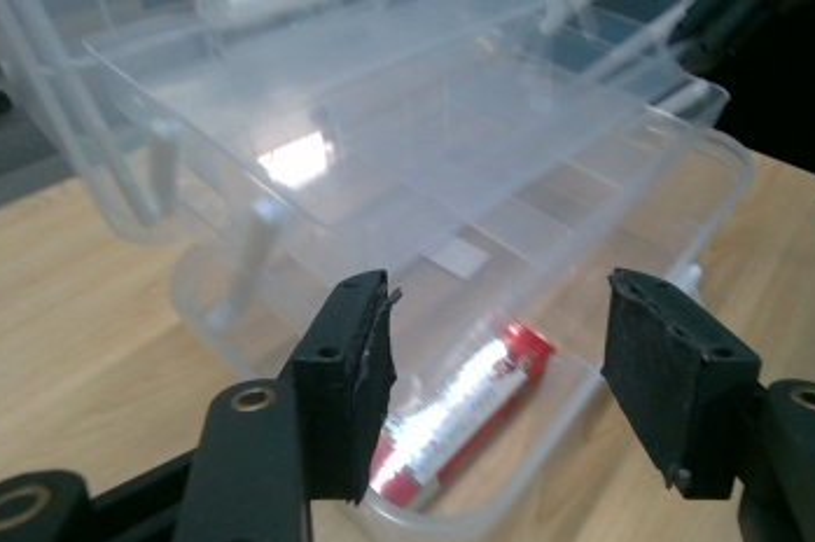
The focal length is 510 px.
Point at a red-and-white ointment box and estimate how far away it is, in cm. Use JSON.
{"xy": [430, 440], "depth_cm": 26.0}
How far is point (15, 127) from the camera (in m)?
1.452
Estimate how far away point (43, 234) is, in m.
0.389
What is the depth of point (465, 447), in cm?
27.3
